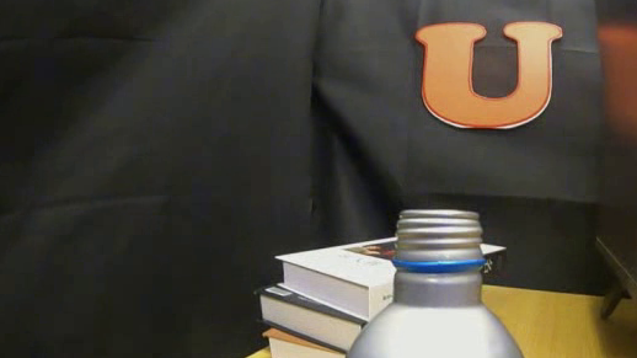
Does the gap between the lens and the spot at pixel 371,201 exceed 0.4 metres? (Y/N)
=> Y
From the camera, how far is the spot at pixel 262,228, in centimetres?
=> 79.1 centimetres
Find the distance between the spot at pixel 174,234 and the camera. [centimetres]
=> 72.5 centimetres
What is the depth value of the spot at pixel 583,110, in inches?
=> 23.1 inches
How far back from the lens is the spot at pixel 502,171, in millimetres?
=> 657 millimetres
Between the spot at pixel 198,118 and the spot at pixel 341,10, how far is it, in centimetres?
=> 42.5 centimetres
